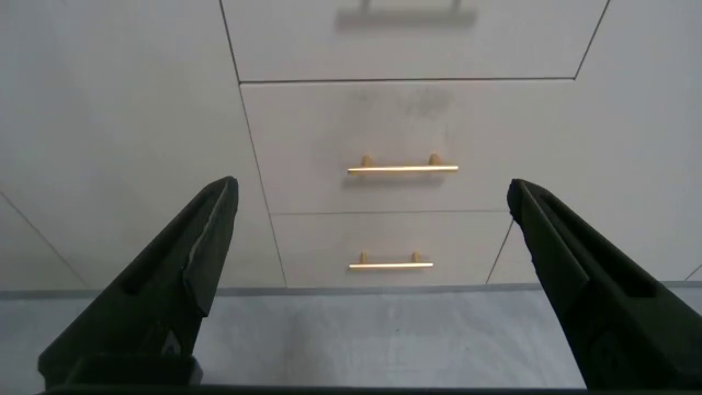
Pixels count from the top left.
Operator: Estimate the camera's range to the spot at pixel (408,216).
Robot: 56.1 cm
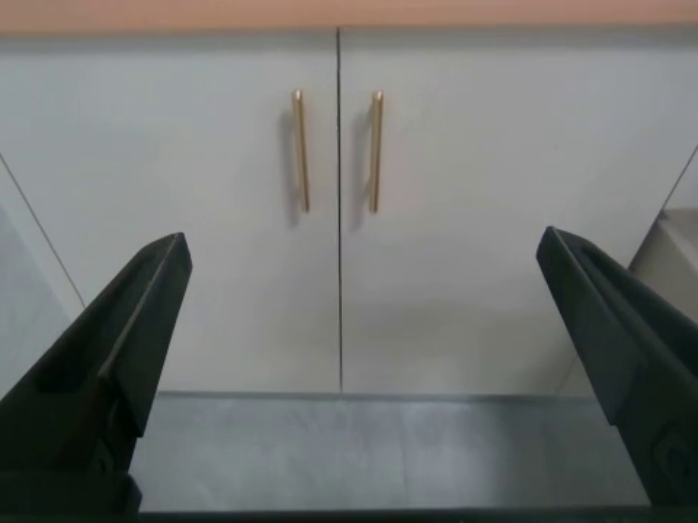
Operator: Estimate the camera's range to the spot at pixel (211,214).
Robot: 60.6 cm
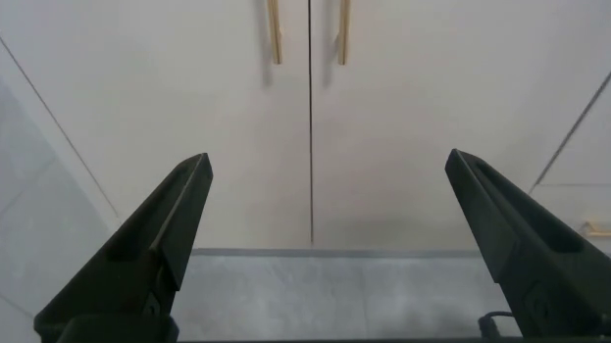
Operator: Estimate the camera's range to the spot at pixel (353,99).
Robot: 46.1 cm
